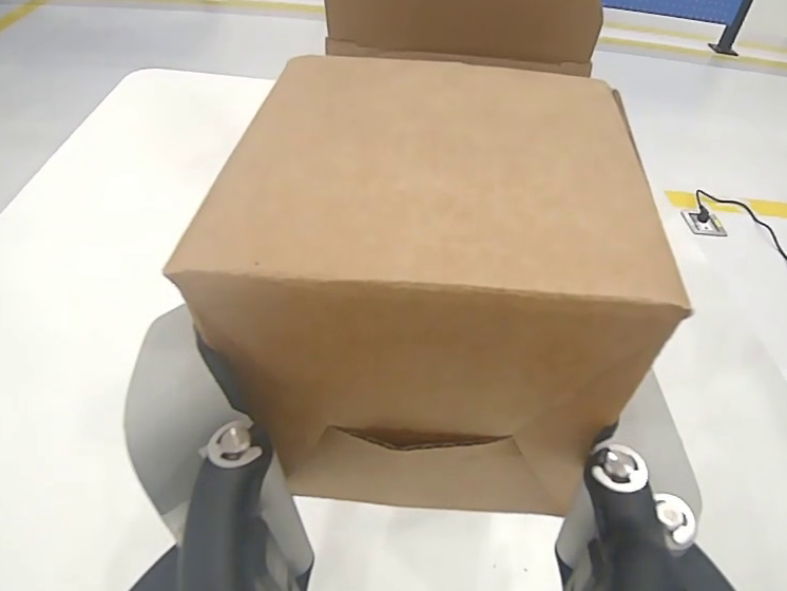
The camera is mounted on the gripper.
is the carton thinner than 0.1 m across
Yes.
